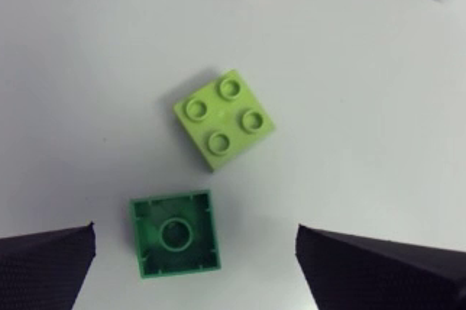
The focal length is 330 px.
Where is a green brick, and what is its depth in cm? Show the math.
Pixel: (223, 118)
Edge pixels: (203, 87), (244, 148)
Apparent size = √((244 - 203)² + (148 - 87)²) = 73 px
Actual size ≈ 3.0 cm
Depth = focal length × actual size / apparent size = 330 × 3.0 / 73 = 13.6 cm
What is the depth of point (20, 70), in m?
0.157
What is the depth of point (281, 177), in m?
0.148
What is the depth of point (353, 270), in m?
0.070
